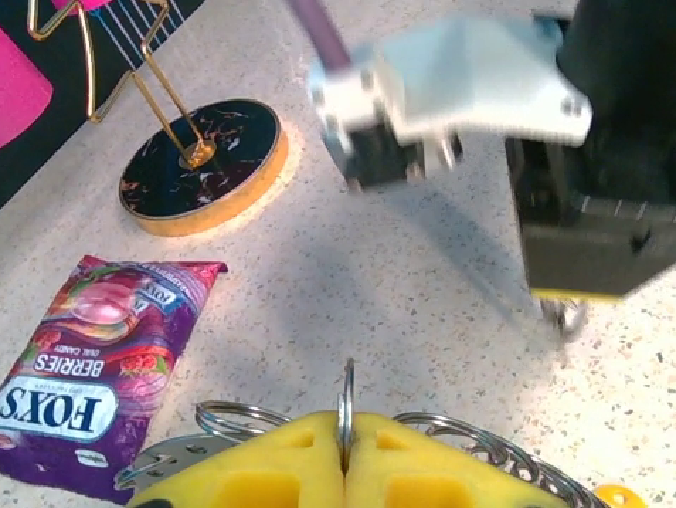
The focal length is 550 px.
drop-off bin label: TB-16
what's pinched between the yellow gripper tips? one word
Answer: ring
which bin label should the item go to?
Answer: bin TB-16
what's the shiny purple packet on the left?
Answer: it's a bag of fox's berries oval candy.
Is the purple snack packet located at 99,363 more distant from the camera than 19 centimetres?
Answer: yes
Does the gap between the lens and the spot at pixel 21,141 exceed 25 centimetres?
Answer: yes
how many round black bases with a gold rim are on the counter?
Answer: there's one.
